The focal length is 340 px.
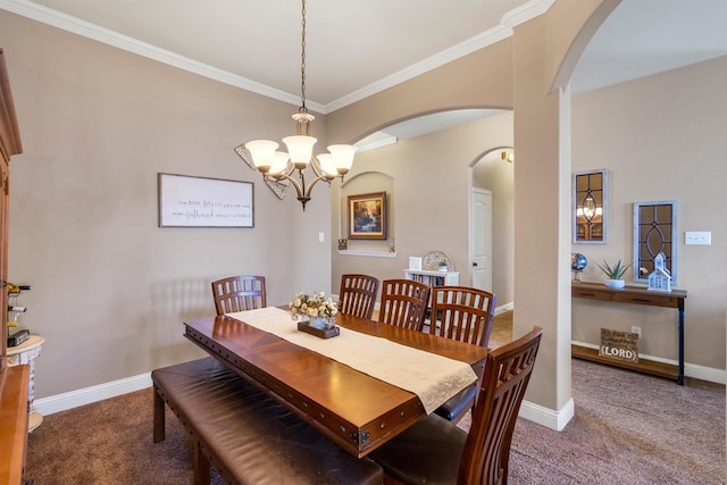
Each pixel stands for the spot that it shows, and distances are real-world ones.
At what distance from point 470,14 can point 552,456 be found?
9.74 ft

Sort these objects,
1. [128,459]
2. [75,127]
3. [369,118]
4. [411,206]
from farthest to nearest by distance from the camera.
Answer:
[411,206], [369,118], [75,127], [128,459]

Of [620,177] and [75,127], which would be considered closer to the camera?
[75,127]

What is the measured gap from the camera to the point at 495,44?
264cm

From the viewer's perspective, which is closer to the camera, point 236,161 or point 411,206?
point 236,161

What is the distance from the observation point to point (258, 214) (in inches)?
140

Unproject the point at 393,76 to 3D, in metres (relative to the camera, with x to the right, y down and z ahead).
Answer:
(0.29, -1.62, 3.30)

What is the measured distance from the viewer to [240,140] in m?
3.41

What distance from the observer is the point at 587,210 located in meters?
3.79

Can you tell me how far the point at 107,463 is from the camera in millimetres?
1946

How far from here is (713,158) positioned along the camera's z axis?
3033mm

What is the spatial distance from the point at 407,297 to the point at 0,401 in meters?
1.99

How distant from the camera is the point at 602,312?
3.70 metres

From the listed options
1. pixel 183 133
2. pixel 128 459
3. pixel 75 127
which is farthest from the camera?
pixel 183 133

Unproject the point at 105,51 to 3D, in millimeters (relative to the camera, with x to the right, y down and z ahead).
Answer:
(-2031, -1500, 2660)

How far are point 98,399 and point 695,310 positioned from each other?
5.23m

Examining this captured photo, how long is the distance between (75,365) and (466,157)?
478 centimetres

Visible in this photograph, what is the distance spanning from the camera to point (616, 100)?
11.6 feet

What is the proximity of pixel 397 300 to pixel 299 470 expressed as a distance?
134 cm

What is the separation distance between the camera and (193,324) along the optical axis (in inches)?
86.6

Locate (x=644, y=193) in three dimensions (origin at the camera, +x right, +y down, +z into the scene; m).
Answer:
(2.82, -0.49, 3.40)

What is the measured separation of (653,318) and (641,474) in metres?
2.08

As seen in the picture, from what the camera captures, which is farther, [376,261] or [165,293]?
[376,261]
